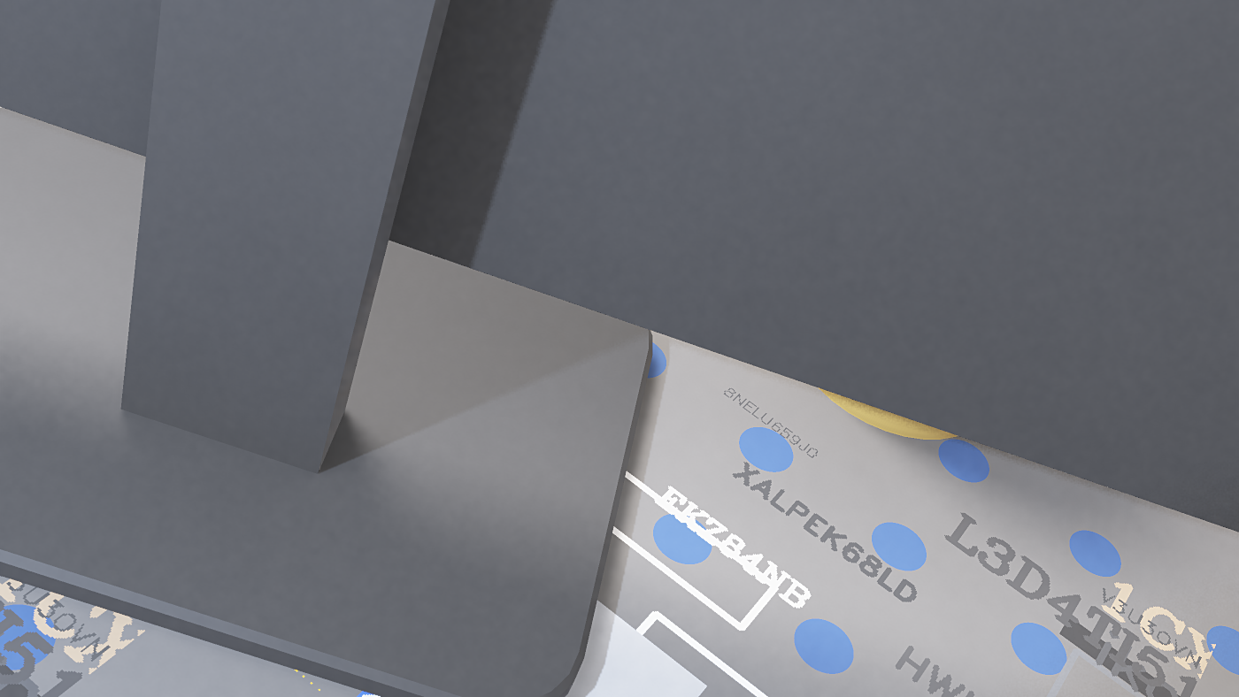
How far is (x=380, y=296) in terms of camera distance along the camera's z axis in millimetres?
466

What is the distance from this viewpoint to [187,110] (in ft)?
1.105

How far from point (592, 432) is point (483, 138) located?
0.397 ft

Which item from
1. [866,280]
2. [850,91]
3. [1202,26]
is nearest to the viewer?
[1202,26]

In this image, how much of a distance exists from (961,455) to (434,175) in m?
0.224

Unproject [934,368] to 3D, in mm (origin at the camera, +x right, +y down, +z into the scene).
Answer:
(80, 5, 386)

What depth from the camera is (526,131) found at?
1.174ft

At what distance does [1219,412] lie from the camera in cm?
38.0

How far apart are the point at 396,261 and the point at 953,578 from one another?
0.652 ft

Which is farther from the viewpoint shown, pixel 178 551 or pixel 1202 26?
pixel 178 551

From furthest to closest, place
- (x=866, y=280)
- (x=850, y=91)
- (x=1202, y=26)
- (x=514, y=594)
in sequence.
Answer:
1. (x=514, y=594)
2. (x=866, y=280)
3. (x=850, y=91)
4. (x=1202, y=26)

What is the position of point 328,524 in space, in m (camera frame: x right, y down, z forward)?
(-0.077, 0.047, 0.403)

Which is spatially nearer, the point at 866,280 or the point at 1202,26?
the point at 1202,26

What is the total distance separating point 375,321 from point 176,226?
0.104 meters

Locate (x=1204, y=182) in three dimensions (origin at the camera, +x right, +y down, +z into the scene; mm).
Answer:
(129, -37, 336)

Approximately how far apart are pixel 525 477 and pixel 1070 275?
0.530ft

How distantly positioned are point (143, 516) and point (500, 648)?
9.7cm

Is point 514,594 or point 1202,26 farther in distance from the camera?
point 514,594

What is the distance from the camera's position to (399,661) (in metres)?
0.382

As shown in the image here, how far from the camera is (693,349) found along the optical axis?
0.505 metres

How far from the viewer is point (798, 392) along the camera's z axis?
506mm

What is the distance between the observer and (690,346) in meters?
0.506

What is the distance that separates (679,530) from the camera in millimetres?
451
